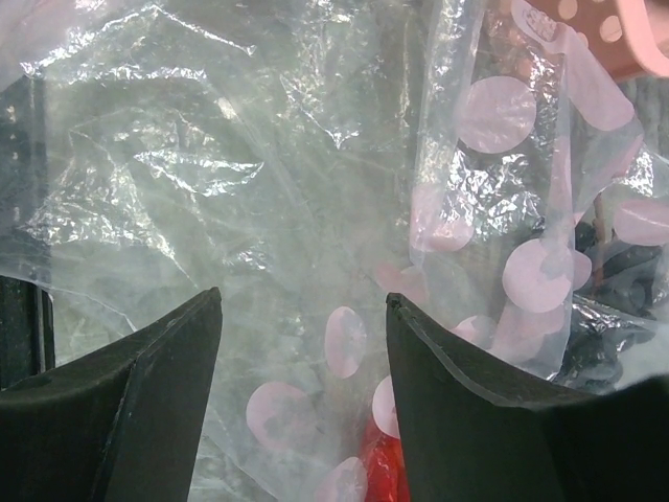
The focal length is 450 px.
**Could you check if point (376, 198) is closer to the camera than 110 mm? (Y/N)**
N

**What's the camera's distance to point (206, 371) in mm?**
131

**What depth does the camera see point (371, 362) at in mm?**
221

**distance from camera to point (86, 253) in mm?**
181

